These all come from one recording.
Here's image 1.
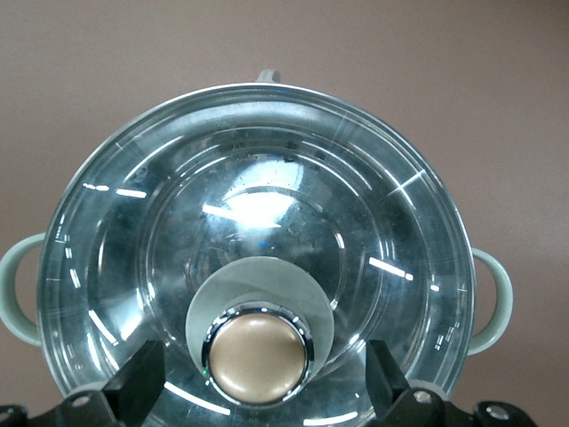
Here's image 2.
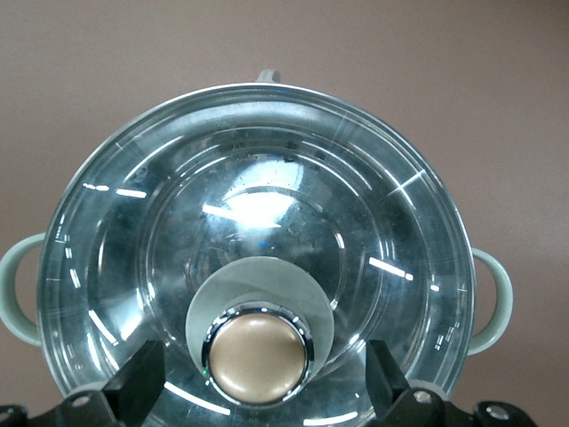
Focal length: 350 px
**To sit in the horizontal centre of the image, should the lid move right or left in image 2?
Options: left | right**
right

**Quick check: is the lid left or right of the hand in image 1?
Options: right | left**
left

